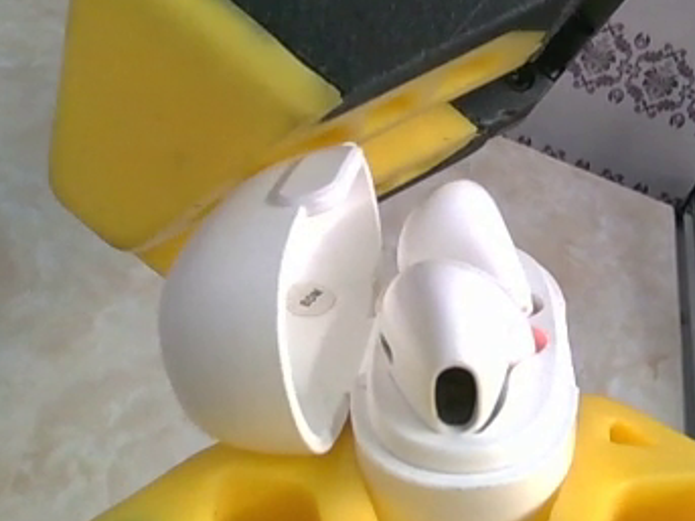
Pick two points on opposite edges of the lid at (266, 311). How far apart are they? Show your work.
Real span ~ 2.8 cm
Edges: (249, 449), (285, 162)
Span in pixels = sqrt((285 - 249)**2 + (449 - 162)**2) = 289 px
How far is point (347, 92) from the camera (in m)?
0.09
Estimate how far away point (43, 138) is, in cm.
48.3
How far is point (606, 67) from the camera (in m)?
0.71
